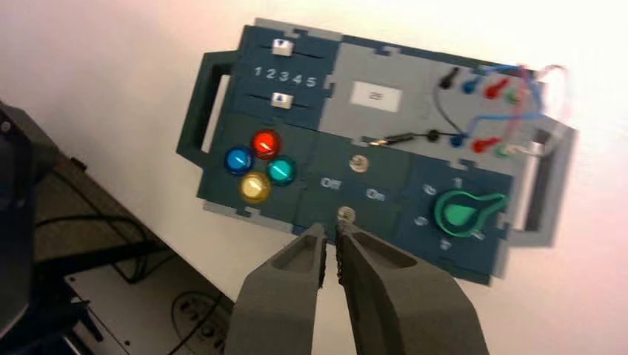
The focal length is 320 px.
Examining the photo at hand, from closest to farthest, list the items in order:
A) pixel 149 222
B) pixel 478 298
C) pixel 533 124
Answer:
pixel 533 124 < pixel 478 298 < pixel 149 222

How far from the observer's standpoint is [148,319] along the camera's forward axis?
57.4cm

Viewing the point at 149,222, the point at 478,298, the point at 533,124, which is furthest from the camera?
the point at 149,222

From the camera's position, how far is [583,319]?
0.371 meters

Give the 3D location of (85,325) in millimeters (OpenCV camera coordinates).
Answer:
(-323, 214, 444)

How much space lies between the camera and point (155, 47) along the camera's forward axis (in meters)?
0.457

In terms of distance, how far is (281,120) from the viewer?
1.107 feet

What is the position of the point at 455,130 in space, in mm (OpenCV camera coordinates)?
(145, -46, 318)

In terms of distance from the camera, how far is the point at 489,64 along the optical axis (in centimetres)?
32.0

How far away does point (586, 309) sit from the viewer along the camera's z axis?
37.2cm

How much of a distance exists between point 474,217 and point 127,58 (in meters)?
0.502

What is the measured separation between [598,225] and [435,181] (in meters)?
0.239

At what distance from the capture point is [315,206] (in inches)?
12.80

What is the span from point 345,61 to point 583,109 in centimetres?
31.5

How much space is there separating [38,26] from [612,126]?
2.669 feet

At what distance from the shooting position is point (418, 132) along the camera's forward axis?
1.054 ft

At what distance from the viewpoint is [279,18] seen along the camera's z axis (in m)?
0.443

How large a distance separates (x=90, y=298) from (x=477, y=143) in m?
0.624

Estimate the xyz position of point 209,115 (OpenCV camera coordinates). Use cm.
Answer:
(-12.0, -7.1, 36.7)

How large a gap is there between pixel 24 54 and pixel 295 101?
0.456 metres

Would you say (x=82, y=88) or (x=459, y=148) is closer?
(x=459, y=148)

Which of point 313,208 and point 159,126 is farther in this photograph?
point 159,126

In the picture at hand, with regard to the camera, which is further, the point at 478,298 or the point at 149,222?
the point at 149,222
